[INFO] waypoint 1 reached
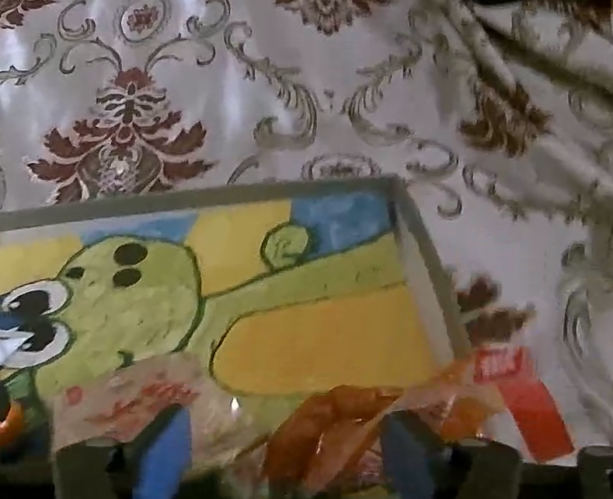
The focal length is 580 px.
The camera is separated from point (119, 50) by 54.0 centimetres.
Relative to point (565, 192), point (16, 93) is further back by 12.7 centimetres.
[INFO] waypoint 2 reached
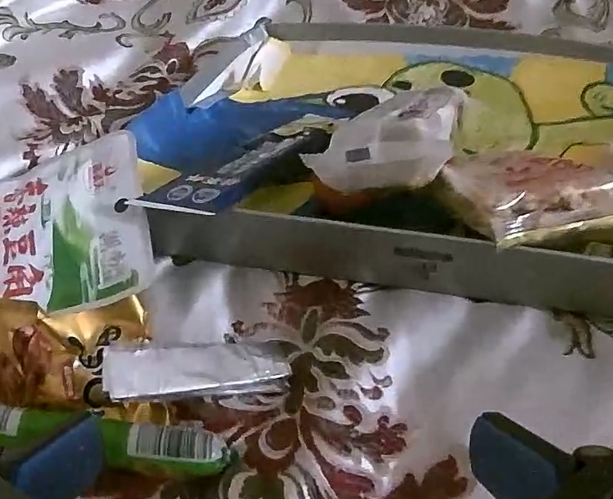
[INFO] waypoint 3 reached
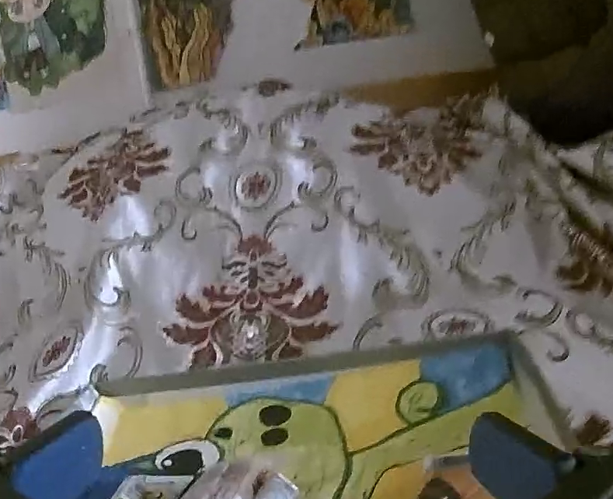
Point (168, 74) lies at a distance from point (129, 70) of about 8.1 centimetres.
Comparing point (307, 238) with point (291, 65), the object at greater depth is point (291, 65).
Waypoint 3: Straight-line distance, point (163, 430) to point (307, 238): 26.3 centimetres.
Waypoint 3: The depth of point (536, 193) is 63.0 centimetres.
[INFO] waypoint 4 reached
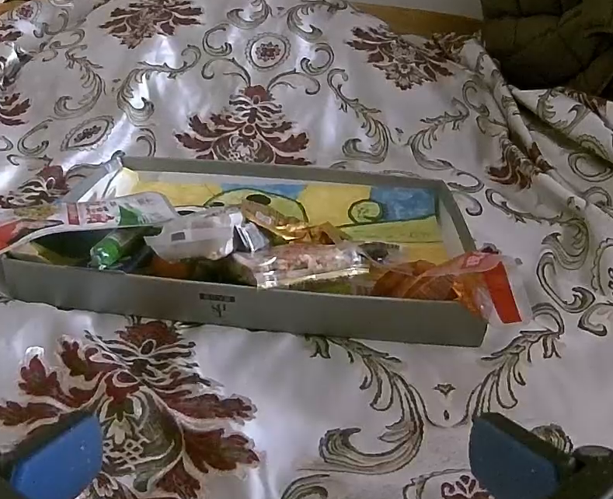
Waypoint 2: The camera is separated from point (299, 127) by 32.3 centimetres.
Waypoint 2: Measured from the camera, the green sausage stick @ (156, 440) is 18.8 centimetres away.
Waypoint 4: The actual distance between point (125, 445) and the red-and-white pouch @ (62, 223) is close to 19.4 centimetres.
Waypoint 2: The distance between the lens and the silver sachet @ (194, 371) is 21.2 centimetres.
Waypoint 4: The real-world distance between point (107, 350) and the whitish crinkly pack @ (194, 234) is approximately 9.2 centimetres.
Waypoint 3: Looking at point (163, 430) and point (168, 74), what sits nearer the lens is point (163, 430).
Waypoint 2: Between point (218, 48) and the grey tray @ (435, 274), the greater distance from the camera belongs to point (218, 48).
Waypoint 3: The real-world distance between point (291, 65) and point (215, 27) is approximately 16.2 centimetres.
